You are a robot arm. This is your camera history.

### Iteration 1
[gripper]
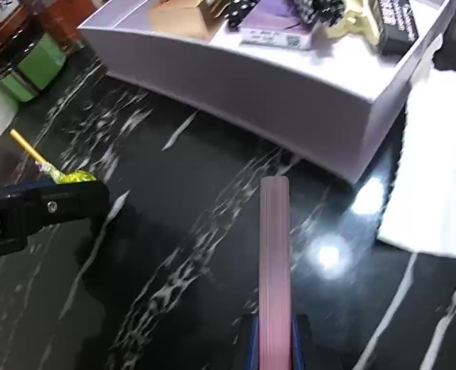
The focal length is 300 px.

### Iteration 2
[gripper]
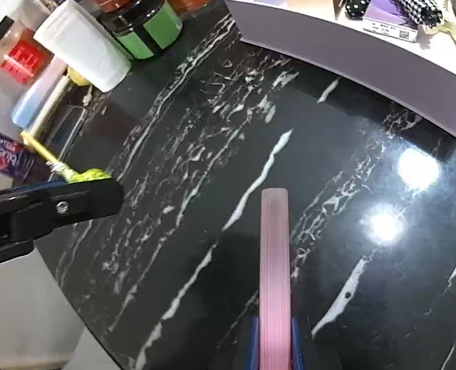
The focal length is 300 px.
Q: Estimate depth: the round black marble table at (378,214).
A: From the lens, the round black marble table at (378,214) is about 17.7cm away.
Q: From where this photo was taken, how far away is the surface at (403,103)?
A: The depth of the surface at (403,103) is 19.3cm.
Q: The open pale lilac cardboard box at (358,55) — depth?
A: The open pale lilac cardboard box at (358,55) appears at a camera distance of 18.9cm.
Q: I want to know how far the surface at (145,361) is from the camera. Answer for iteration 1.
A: The distance between the lens and the surface at (145,361) is 12.7cm.
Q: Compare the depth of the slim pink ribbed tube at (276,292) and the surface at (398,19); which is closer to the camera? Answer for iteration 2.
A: Comparing the slim pink ribbed tube at (276,292) and the surface at (398,19), the smaller distance from the camera belongs to the slim pink ribbed tube at (276,292).
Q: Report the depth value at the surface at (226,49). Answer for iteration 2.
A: The image puts the surface at (226,49) at a depth of 29.2cm.
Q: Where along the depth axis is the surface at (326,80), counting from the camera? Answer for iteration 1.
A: The surface at (326,80) appears at a camera distance of 9.7cm.
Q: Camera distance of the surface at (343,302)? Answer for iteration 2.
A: The surface at (343,302) sits 16.6cm from the camera.
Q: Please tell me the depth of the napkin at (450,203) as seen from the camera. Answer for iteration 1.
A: In camera coordinates, the napkin at (450,203) has a depth of 11.8cm.
